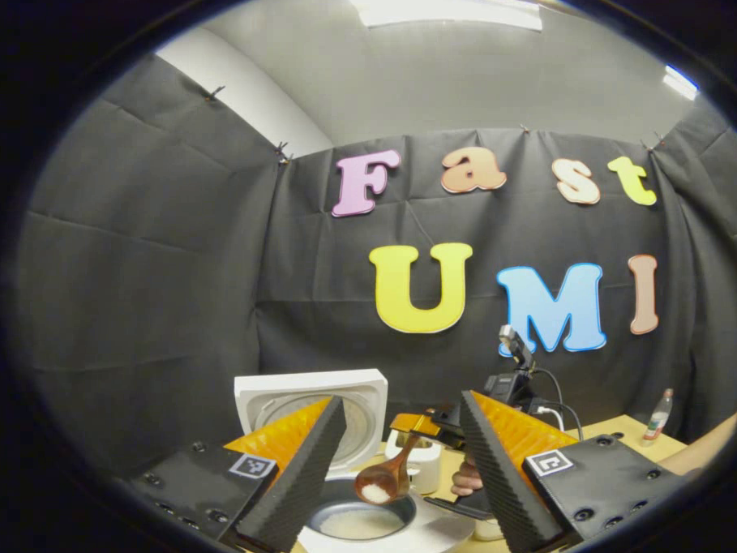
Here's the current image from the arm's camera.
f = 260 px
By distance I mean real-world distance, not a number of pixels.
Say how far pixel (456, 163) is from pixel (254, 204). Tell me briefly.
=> The straight-line distance between pixel (456, 163) and pixel (254, 204) is 88.2 centimetres.
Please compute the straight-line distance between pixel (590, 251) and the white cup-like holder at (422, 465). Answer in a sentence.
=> From pixel (590, 251) to the white cup-like holder at (422, 465) it is 89.5 centimetres.
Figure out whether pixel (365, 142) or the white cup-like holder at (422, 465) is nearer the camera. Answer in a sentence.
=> Between the white cup-like holder at (422, 465) and pixel (365, 142), the one more in the foreground is the white cup-like holder at (422, 465).
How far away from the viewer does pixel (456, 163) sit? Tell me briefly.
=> The photo places pixel (456, 163) at a depth of 90.9 centimetres.
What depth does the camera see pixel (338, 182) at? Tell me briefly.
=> Pixel (338, 182) has a depth from the camera of 107.0 centimetres.
